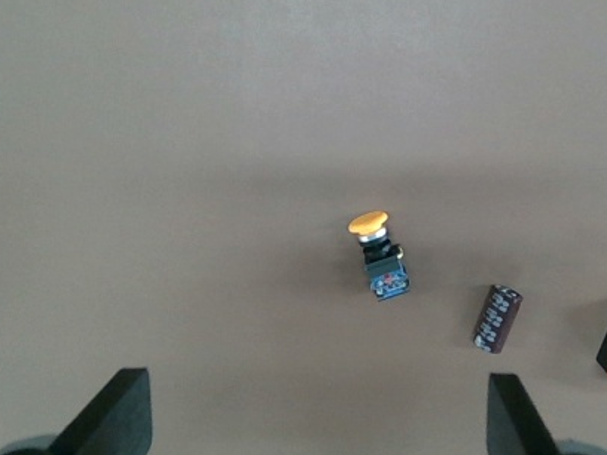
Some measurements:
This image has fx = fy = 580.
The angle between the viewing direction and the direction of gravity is 15°.
